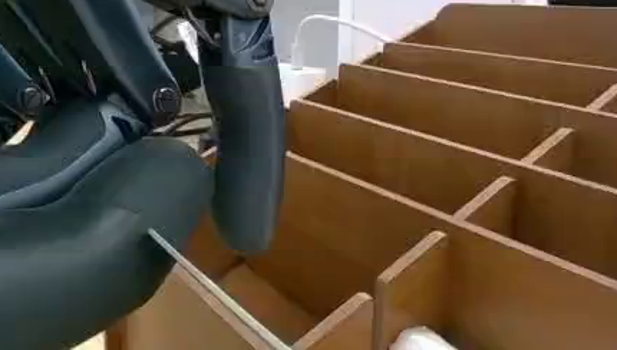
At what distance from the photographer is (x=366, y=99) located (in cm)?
22.8

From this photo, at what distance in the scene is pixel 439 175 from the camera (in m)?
0.179

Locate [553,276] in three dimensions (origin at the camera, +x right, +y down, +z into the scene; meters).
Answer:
(0.047, 0.019, 0.130)

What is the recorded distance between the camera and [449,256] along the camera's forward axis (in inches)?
5.88

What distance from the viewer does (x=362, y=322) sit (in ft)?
0.455

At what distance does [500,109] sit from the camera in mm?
187

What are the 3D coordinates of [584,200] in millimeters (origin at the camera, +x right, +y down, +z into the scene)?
(60, 5, 146)

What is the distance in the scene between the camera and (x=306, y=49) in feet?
1.328

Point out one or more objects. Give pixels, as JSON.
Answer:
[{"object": "thin card", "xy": [277, 349]}]

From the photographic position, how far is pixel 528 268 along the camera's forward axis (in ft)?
0.440

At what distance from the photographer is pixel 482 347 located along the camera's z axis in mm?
147

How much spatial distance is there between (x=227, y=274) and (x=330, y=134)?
64 mm
